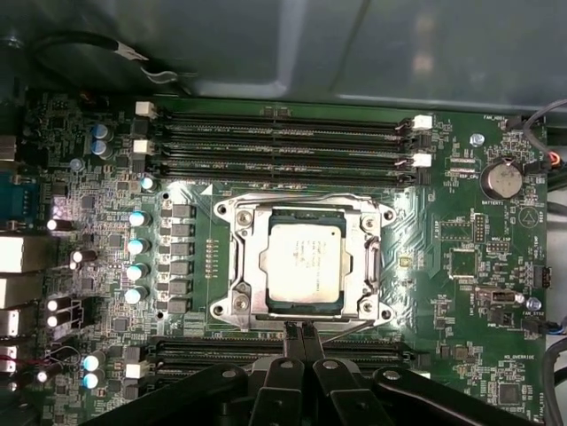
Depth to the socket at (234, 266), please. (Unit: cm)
20
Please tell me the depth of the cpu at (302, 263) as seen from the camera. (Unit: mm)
194
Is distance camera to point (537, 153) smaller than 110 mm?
no
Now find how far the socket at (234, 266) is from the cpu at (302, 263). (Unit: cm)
4
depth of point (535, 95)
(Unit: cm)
19
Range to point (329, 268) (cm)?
19
